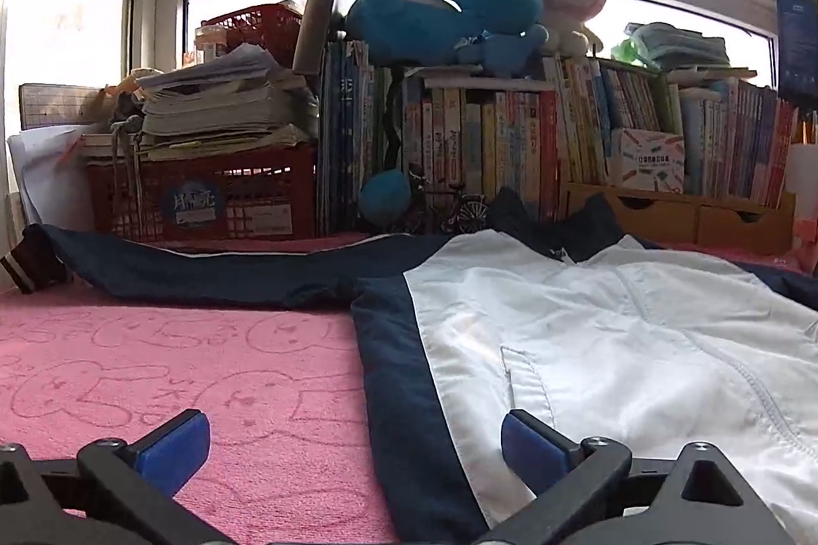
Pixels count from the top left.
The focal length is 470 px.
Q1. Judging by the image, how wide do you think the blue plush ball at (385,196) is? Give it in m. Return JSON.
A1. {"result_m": 0.081}

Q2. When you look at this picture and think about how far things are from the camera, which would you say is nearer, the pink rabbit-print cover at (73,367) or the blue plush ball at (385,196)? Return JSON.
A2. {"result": "pink rabbit-print cover"}

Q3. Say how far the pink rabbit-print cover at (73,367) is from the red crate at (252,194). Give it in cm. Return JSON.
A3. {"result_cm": 42.2}

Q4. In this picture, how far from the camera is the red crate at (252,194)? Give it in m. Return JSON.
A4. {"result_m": 0.648}

